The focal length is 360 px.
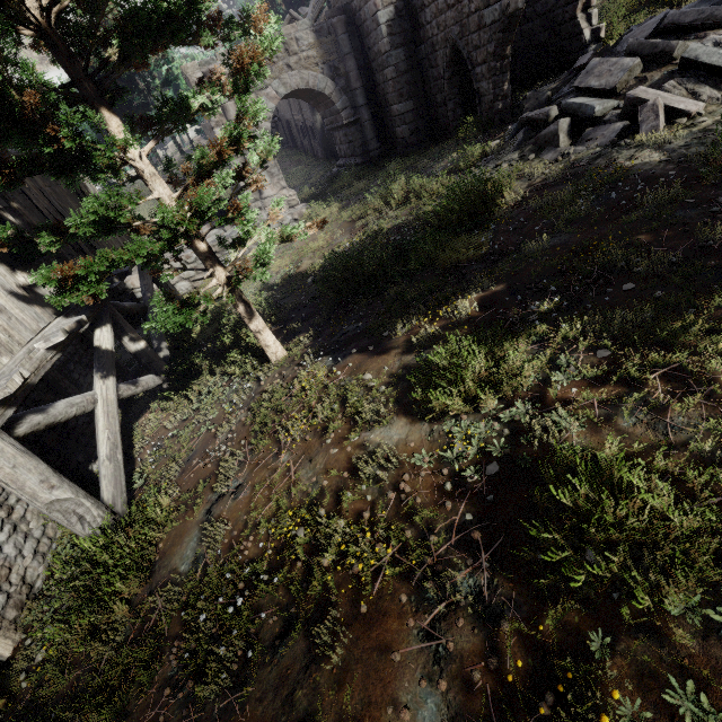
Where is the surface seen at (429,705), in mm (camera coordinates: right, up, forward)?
(457, -2307, 2416)

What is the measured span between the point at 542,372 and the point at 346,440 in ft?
8.03

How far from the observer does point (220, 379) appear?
872cm

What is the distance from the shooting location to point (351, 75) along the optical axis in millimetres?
15750

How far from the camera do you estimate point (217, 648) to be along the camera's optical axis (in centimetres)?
350

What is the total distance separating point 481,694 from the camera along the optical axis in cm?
235

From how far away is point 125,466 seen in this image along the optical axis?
8.02 meters

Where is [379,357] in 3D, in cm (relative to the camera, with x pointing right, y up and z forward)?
(29, 6, 556)

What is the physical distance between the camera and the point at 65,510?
4.81 metres

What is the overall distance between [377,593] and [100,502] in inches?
174

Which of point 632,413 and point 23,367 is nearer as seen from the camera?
point 632,413

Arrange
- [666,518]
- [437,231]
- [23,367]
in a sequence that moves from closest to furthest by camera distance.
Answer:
[666,518], [23,367], [437,231]

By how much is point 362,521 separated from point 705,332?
149 inches

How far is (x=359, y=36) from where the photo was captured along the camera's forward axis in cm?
1528

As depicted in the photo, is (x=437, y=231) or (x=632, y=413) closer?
(x=632, y=413)

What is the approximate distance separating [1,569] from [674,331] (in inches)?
381

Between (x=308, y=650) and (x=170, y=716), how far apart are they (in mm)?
1543

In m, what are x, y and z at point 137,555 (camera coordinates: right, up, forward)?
(-2.81, -2.44, 4.53)

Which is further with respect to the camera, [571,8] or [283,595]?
[571,8]

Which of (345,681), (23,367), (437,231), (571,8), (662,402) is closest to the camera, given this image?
(345,681)

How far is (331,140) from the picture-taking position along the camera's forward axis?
22328 mm

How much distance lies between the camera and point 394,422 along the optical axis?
4.44 meters

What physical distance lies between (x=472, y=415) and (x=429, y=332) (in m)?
1.56
